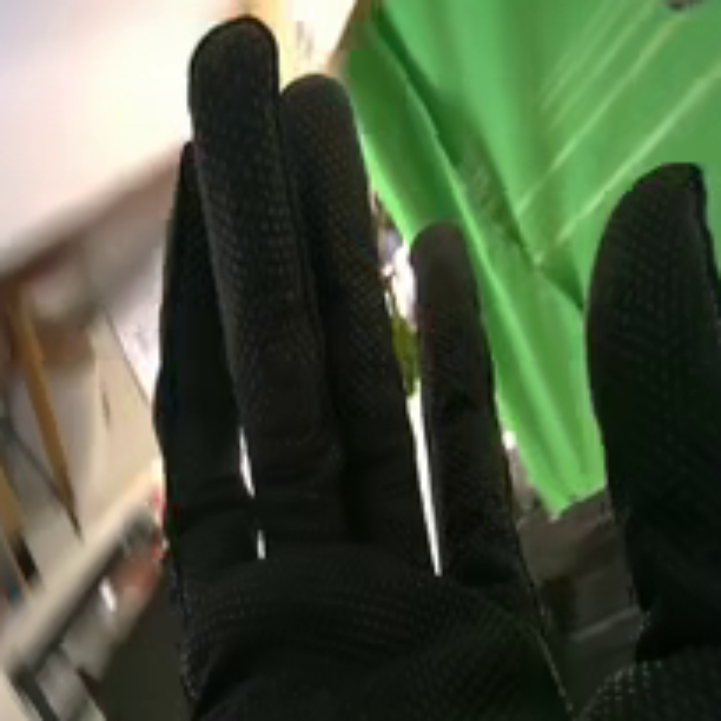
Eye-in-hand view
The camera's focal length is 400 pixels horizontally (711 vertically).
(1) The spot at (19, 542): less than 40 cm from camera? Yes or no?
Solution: No.
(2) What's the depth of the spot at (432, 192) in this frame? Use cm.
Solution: 132.6
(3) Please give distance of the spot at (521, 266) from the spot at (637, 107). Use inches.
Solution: 15.2
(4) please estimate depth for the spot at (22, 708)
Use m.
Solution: 0.508
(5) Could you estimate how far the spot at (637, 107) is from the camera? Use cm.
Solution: 103.0
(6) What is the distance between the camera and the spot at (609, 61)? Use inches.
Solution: 40.1
